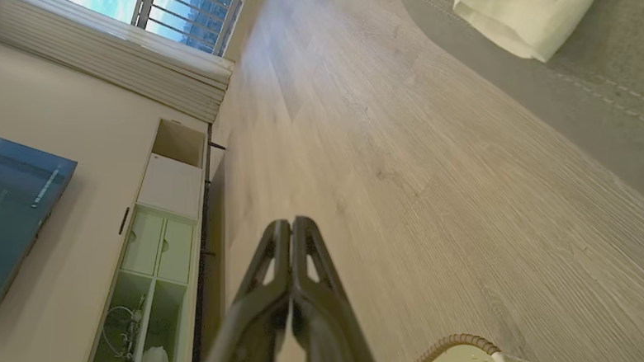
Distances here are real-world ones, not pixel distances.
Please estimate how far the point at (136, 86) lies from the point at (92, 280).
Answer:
The Euclidean distance from the point at (136, 86) to the point at (92, 280) measures 221 centimetres.
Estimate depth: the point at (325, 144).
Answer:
The depth of the point at (325, 144) is 131 centimetres.
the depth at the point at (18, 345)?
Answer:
The distance between the camera and the point at (18, 345) comes out to 144 centimetres.
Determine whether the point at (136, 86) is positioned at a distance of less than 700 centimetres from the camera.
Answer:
Yes.
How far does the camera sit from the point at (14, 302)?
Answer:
Measured from the camera, the point at (14, 302) is 156 centimetres away.
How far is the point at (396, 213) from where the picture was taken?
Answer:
The distance between the lens and the point at (396, 213) is 88 centimetres.
